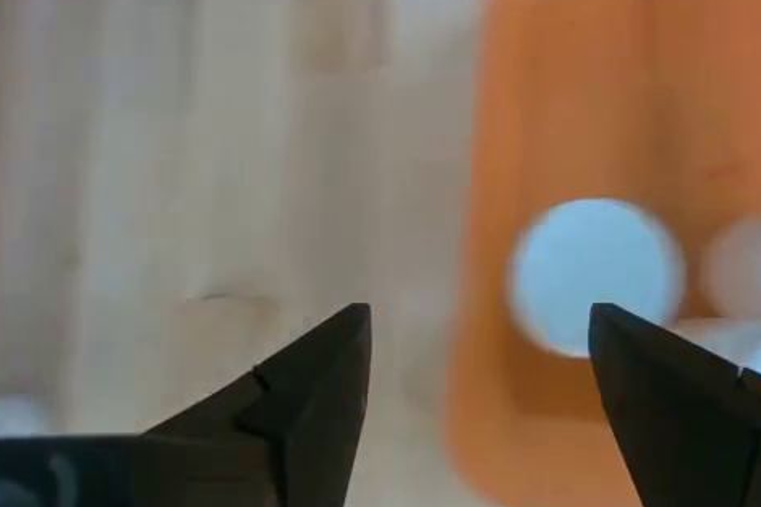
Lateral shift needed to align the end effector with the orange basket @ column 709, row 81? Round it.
right by 9cm
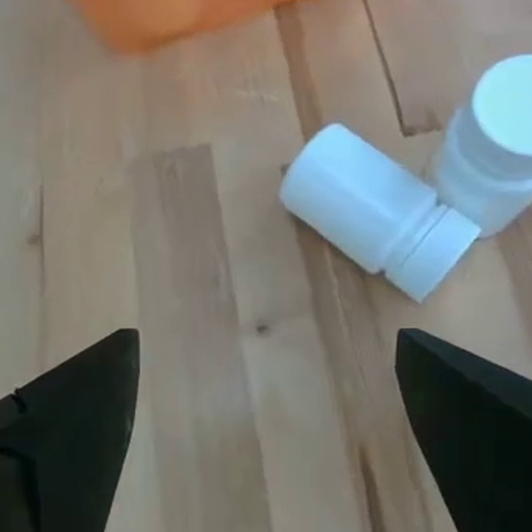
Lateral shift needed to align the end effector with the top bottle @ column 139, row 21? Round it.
left by 6cm
